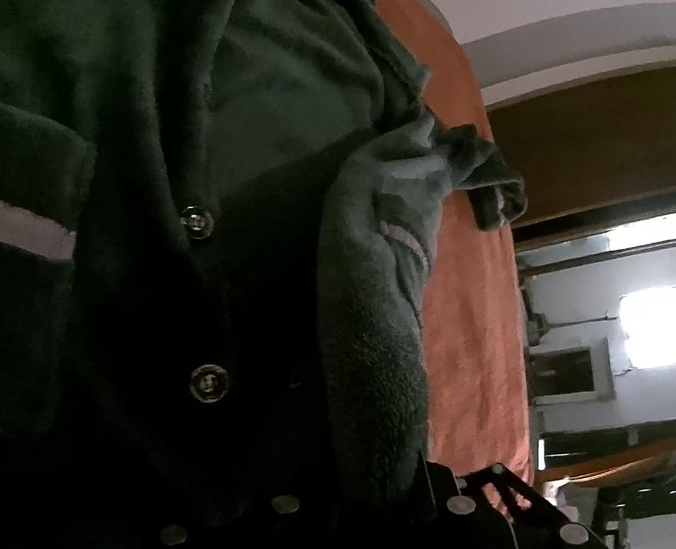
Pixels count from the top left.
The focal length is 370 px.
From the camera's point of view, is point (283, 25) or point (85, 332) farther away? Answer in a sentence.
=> In terms of distance to the camera, between point (85, 332) and point (283, 25) the larger belongs to point (283, 25).
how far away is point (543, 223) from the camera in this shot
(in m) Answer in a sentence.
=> Point (543, 223) lies at roughly 1.26 m from the camera.
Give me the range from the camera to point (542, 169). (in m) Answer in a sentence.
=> The z-distance from the camera to point (542, 169) is 1.25 m.
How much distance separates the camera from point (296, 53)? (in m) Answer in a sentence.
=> In this image, the depth of point (296, 53) is roughly 0.32 m.
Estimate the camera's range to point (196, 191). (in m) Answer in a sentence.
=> The z-distance from the camera to point (196, 191) is 0.20 m.
